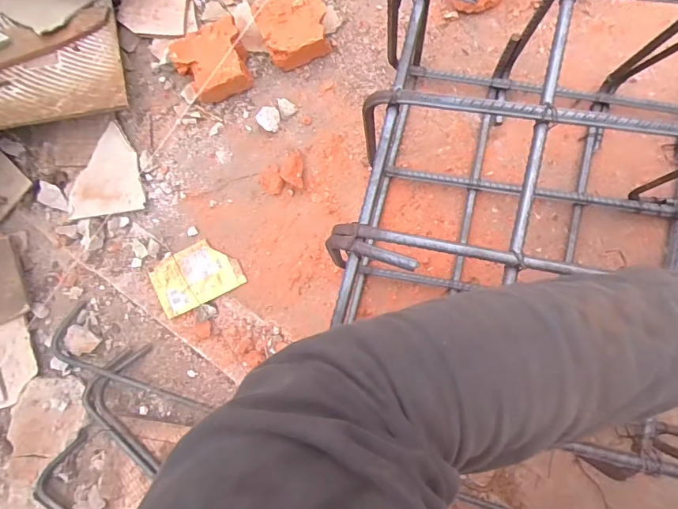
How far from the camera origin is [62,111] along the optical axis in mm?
515

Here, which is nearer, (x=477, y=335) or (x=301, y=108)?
(x=477, y=335)

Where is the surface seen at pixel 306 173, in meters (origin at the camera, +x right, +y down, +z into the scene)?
(-0.041, -0.101, 0.550)

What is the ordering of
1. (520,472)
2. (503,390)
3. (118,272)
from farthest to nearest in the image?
(118,272), (520,472), (503,390)

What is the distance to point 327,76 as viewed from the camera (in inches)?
22.24

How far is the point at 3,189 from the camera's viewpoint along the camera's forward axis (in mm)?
559

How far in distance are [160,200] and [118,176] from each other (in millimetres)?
60

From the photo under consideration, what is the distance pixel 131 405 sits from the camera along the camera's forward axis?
532 mm

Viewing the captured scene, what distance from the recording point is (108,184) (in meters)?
0.551

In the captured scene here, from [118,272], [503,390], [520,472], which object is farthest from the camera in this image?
[118,272]

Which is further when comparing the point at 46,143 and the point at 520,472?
the point at 46,143

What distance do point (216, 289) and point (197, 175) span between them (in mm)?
147

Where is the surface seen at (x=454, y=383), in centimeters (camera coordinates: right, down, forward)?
(4.5, 5.0, 17.2)

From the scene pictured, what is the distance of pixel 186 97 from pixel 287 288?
0.274 m

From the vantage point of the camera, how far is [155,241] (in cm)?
55.4

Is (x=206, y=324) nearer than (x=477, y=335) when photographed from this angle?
No

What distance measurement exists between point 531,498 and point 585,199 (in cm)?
33.9

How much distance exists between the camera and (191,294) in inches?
21.34

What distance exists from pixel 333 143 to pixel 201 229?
19.6cm

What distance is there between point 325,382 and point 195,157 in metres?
0.468

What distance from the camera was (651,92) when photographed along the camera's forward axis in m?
0.540

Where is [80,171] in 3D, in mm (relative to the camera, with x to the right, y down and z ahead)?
(-330, -105, 563)

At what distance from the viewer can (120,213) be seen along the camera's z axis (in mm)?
549
